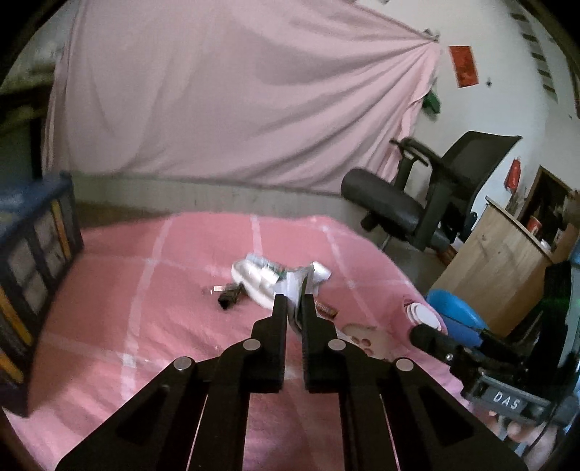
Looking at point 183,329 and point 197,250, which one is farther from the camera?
point 197,250

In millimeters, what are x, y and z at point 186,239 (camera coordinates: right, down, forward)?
(-109, -5, 212)

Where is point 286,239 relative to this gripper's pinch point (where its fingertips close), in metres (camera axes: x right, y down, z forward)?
(-0.006, -0.040, 0.139)

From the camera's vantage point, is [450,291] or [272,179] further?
[272,179]

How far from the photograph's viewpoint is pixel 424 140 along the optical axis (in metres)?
1.09

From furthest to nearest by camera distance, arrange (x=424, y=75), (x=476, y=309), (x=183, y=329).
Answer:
(x=424, y=75), (x=476, y=309), (x=183, y=329)

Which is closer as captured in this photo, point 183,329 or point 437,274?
point 183,329

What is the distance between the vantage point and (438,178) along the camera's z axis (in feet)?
1.58

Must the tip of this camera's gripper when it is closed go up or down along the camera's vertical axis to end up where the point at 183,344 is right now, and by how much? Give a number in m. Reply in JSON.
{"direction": "down", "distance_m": 0.030}

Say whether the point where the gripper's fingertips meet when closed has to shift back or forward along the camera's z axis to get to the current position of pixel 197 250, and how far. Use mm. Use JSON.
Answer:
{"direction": "forward", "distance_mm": 75}

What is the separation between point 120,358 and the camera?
9.4cm

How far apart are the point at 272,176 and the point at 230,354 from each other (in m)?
1.02

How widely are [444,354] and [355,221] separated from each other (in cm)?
130.8

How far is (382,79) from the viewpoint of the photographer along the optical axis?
0.81 meters

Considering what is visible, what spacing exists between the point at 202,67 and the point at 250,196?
691 millimetres

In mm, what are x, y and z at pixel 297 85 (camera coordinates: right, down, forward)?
(27, -691, 786)

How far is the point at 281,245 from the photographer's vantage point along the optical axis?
0.848 feet

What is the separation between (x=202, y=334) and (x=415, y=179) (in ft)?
5.03

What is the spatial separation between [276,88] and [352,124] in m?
0.40

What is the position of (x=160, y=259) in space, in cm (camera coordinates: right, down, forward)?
(-11.9, 1.4, 17.7)

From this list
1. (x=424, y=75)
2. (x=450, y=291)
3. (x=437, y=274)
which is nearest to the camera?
(x=450, y=291)

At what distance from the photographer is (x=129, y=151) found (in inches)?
28.71

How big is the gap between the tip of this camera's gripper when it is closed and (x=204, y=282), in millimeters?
86

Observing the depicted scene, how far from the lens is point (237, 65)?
0.67 metres

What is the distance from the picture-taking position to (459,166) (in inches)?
25.10

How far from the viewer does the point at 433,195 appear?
0.50 metres

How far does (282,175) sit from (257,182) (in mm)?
124
